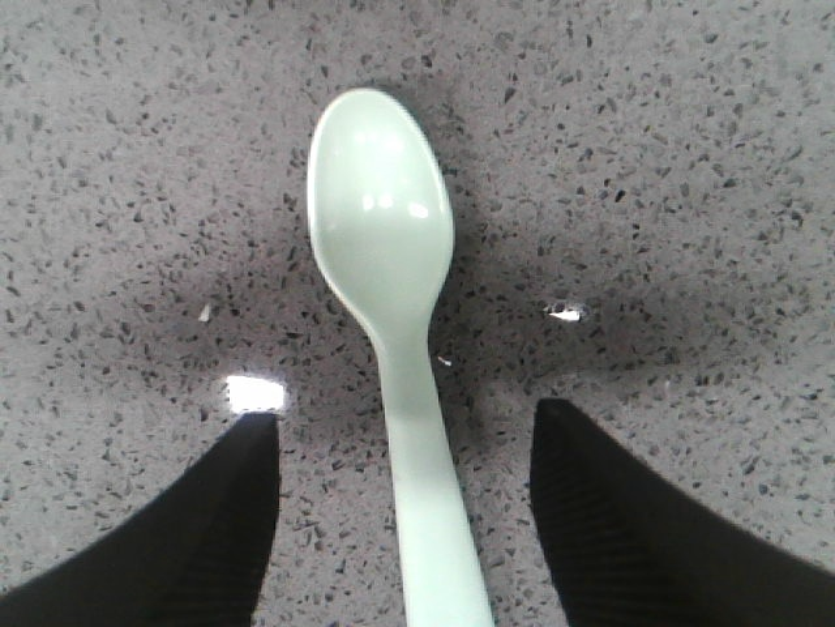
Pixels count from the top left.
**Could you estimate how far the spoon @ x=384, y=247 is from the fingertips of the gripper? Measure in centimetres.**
roughly 5.4 centimetres

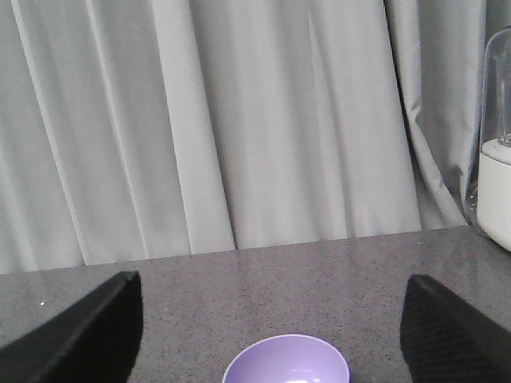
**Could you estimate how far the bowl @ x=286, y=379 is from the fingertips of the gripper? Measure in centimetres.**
roughly 42.7 centimetres

